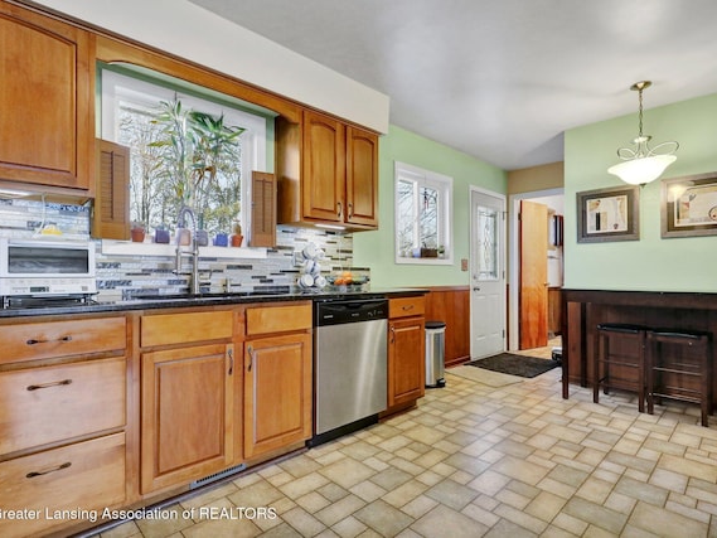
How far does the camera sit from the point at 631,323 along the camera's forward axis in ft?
11.6

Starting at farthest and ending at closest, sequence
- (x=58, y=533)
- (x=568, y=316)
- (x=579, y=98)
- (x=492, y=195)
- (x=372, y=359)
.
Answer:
(x=492, y=195)
(x=568, y=316)
(x=579, y=98)
(x=372, y=359)
(x=58, y=533)

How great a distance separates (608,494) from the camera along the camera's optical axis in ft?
6.42

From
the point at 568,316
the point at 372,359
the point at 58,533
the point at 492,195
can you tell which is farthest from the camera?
the point at 492,195

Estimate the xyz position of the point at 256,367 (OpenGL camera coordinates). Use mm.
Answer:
(-560, -540, -2103)

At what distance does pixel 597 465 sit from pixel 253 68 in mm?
3192

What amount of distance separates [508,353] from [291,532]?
436 centimetres

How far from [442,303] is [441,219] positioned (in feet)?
3.28

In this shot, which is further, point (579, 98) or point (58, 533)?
point (579, 98)

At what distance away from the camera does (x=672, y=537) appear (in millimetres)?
1631

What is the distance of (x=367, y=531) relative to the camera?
166cm

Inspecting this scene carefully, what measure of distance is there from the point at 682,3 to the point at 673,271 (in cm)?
219

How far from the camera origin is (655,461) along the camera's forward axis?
90.8 inches

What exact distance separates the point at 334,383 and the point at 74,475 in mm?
1368

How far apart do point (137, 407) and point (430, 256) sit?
3299mm

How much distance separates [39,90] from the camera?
1704 millimetres

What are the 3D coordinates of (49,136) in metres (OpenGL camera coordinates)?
(-1.40, 0.60, -1.73)

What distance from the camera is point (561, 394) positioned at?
11.7ft

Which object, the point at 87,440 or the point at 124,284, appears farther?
the point at 124,284

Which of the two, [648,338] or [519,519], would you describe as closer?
[519,519]

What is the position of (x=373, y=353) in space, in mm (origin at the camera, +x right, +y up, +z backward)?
(107, -596, -2712)

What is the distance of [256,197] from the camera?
9.01 ft

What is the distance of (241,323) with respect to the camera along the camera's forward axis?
2.04 metres
